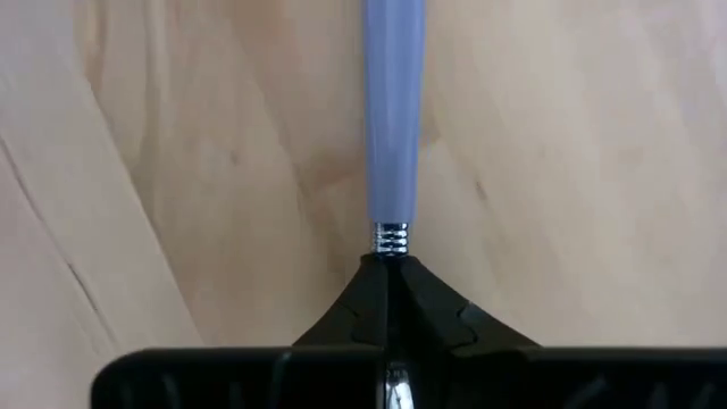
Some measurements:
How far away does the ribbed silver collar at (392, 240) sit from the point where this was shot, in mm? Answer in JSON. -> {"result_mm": 106}
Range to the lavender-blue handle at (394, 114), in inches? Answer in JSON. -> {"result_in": 4.1}
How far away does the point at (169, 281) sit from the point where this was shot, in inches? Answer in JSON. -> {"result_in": 4.4}
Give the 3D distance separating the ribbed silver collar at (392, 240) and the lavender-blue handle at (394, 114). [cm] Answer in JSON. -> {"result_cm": 3.6}
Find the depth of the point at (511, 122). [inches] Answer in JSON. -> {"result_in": 4.5}
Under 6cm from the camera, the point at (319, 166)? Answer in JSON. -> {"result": false}
